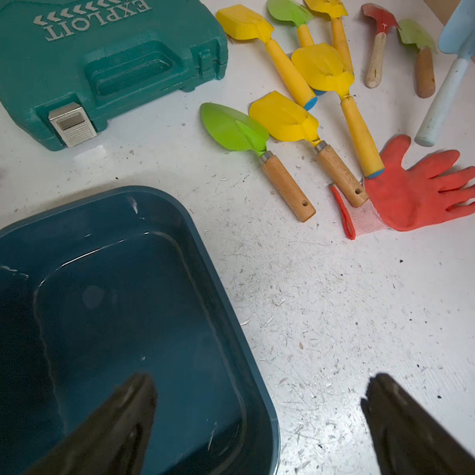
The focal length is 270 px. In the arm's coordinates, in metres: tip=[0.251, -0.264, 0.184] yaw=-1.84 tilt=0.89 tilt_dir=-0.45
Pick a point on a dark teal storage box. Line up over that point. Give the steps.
Dark teal storage box: pixel (105, 55)
Spot straight below the gripper: (223, 368)
Gap right in the picture ≈ -0.145 m
Gap up in the picture ≈ 0.288 m
Picture right, in the arm's axes = (cos(yaw), sin(yaw)) = (cos(-1.84), sin(-1.84)) = (-0.266, -0.964)
Picture up, in the arm's axes = (-sin(yaw), cos(yaw)) = (0.964, -0.266)
Move = gap right × picture right + gap up × picture up = -0.145 × (-0.266, -0.964) + 0.288 × (0.964, -0.266) = (0.316, 0.063) m
Goal = tip + move = (0.251, -0.264) + (0.316, 0.063) = (0.567, -0.201) m
Distance to move = √(0.316² + 0.063²) = 0.322 m
Lined up already (within 0.02 m)? 0.322 ≥ 0.02, so no
